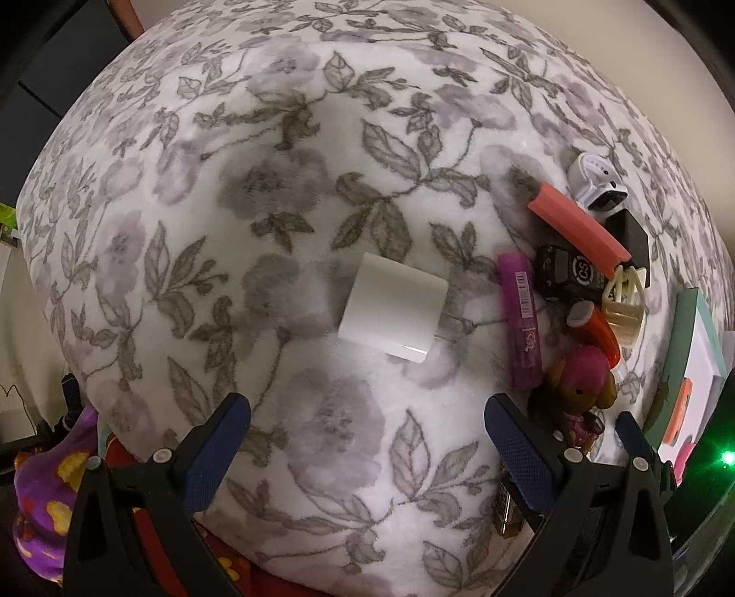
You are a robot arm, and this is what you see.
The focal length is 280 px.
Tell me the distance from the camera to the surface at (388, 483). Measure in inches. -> 5.6
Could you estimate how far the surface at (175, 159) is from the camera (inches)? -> 6.0
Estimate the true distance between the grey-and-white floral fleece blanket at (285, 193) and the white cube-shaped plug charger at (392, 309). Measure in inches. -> 3.8
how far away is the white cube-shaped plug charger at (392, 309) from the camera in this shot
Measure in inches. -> 4.8
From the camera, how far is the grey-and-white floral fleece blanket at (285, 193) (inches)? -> 6.0
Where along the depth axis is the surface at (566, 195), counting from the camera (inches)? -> 6.2
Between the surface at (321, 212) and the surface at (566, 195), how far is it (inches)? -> 7.0
